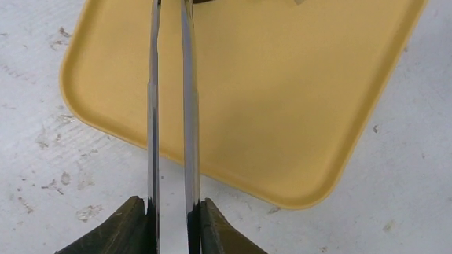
With respect to the gripper tips, the lateral displacement of the yellow tray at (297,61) is 8.9 cm right.
The along-axis distance from the fingertips to the yellow tray works out to 14.1 cm.
